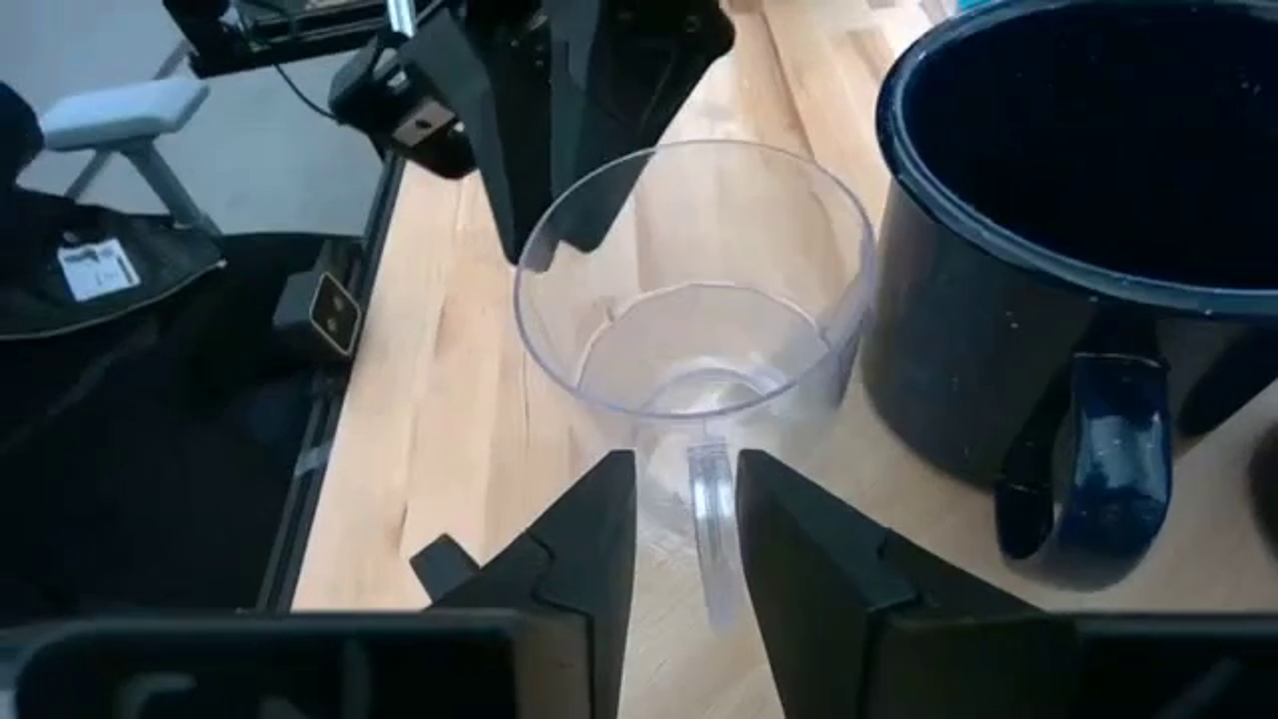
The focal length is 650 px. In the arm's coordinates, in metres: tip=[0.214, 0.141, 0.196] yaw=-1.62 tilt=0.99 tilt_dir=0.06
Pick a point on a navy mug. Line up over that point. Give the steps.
Navy mug: at (1089, 220)
Going straight down, the gripper lands at: (735, 686)
Offset right in the picture: about 0.116 m
Offset up in the picture: about 0.096 m
Picture right, in the arm's axes = (cos(yaw), sin(yaw)) = (cos(-1.62), sin(-1.62)) = (-0.049, -0.999)
Picture up, in the arm's axes = (-sin(yaw), cos(yaw)) = (0.999, -0.049)
Move = offset right * picture right + offset up * picture up = 0.116 * (-0.049, -0.999) + 0.096 * (0.999, -0.049) = (0.090, -0.121) m
New position = tip + move = (0.214, 0.141) + (0.090, -0.121) = (0.304, 0.020) m
Distance to move = sqrt(0.090^2 + (-0.121)^2) = 0.151 m
Already lined up (within 0.02 m)? 0.151 >= 0.02, so no
